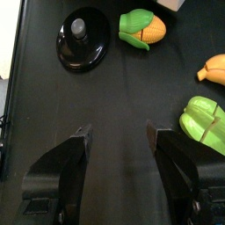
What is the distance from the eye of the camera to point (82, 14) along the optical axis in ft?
0.93

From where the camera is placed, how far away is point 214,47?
0.24m

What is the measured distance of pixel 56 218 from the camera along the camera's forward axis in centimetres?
6.6

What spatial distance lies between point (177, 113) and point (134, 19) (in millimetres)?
137

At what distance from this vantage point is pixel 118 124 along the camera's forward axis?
232 mm

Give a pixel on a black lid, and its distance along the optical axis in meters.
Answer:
(83, 40), 0.262 meters

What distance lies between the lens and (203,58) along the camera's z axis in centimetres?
23.6

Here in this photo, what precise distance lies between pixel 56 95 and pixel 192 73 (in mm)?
246

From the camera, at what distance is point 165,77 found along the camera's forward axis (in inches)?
9.38

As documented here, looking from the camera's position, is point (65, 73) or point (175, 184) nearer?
point (175, 184)

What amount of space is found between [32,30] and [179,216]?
0.38 m

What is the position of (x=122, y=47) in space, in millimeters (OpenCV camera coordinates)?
(18, -93, 267)

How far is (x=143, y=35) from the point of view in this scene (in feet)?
0.76

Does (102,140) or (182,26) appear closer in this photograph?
(102,140)

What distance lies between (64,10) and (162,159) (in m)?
0.33

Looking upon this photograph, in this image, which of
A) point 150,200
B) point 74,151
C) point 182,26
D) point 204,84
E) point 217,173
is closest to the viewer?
point 217,173

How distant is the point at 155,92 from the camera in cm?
23.5

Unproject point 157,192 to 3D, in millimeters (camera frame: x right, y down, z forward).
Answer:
(64, 87, 198)
